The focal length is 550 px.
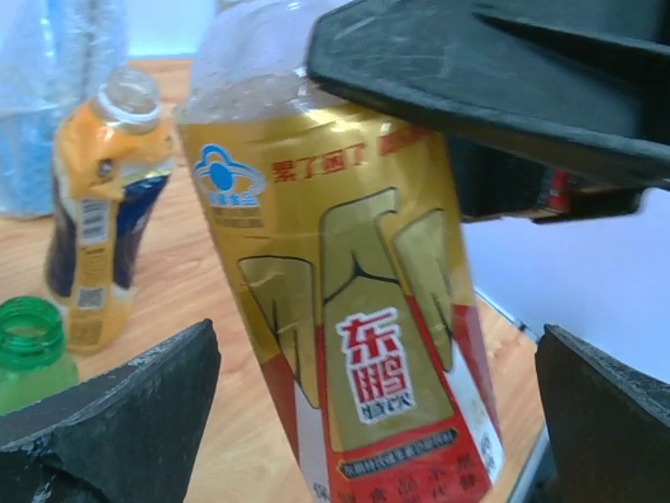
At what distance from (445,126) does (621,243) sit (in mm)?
655

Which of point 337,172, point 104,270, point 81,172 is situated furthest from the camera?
point 104,270

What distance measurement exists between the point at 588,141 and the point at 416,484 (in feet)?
0.337

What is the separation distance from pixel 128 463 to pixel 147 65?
0.791 m

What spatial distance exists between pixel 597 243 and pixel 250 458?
0.515 meters

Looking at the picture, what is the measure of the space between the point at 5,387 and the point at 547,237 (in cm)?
64.2

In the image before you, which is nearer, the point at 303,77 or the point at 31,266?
the point at 303,77

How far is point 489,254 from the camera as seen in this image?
0.769m

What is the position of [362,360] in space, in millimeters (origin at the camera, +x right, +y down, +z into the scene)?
(7, 27, 133)

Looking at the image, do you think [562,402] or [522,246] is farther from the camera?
[522,246]

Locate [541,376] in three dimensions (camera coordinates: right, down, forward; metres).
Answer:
(0.055, 0.033, 0.139)

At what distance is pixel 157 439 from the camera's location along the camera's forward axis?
0.108 meters

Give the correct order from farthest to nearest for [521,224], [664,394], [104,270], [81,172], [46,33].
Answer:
[521,224]
[46,33]
[104,270]
[81,172]
[664,394]

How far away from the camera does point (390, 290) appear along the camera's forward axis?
0.127 meters

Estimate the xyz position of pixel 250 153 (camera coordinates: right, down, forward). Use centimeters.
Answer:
(-1.7, -2.0, 11.5)

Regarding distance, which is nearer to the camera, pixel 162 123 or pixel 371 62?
pixel 371 62

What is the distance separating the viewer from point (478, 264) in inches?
30.85

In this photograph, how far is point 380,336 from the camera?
13.1 cm

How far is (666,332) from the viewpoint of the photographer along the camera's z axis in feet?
2.190

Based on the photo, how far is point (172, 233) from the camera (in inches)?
21.87

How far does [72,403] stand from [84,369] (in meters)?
0.351

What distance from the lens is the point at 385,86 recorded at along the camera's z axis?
10.4cm

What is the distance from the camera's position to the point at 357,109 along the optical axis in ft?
0.361
